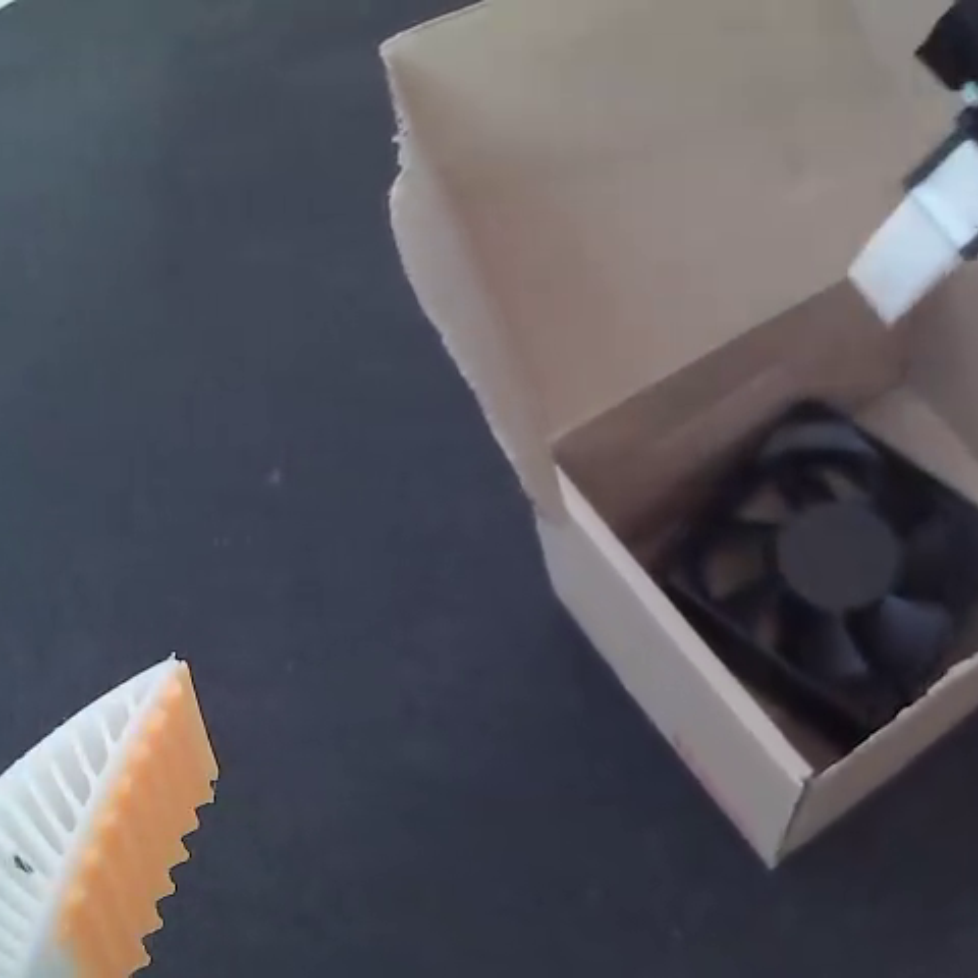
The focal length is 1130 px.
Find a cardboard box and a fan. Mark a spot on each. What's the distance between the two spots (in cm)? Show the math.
Cardboard box: pixel (642, 188), depth ≈ 32.7 cm
Fan: pixel (834, 569), depth ≈ 34.8 cm
Offset in the image plane ≈ 13.0 cm
Depth offset = 34.8 − 32.7 = 2.1 cm
Distance = √(offset in the image plane² + depth offset²) = √(13.0² + 2.1²) = 13.2 cm
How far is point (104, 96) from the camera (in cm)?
58.5
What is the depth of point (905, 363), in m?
0.438
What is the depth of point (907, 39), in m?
0.336
